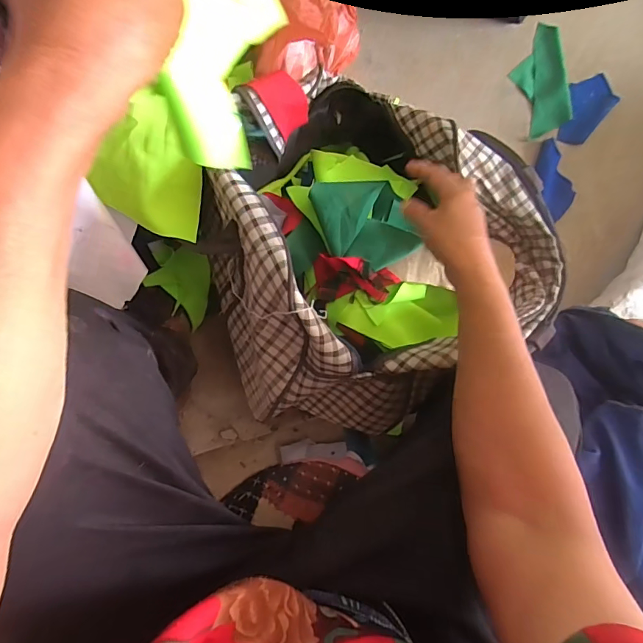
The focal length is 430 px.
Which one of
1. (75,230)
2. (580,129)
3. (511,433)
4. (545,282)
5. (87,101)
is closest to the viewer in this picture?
(87,101)

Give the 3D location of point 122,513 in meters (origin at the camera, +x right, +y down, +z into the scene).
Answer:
(-0.119, 0.114, 0.255)

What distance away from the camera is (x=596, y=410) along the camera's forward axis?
1.867ft

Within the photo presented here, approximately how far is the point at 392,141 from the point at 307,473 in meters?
0.470

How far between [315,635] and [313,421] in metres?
0.468

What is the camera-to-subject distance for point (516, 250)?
0.564 meters

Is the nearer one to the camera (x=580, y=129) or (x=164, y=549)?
(x=164, y=549)

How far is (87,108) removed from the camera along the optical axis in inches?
6.45

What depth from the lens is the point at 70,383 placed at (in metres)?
0.225

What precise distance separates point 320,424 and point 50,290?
0.609m

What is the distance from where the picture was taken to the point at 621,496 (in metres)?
0.490

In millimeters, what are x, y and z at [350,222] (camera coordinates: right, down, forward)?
(35, -120, 516)

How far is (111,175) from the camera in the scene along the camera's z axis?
1.467ft

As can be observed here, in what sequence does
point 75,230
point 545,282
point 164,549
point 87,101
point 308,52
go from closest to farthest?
point 87,101, point 164,549, point 75,230, point 545,282, point 308,52

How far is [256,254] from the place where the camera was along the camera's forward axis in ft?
1.300

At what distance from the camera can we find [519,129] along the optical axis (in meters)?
0.722

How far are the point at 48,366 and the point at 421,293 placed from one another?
0.436 metres

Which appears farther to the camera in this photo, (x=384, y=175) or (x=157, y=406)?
(x=384, y=175)

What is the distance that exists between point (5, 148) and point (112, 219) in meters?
0.353

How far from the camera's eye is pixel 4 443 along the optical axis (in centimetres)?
17.1

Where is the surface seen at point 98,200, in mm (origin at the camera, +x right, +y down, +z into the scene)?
(-243, -132, 467)

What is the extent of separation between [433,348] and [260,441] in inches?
16.08

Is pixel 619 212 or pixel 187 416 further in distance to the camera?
pixel 619 212
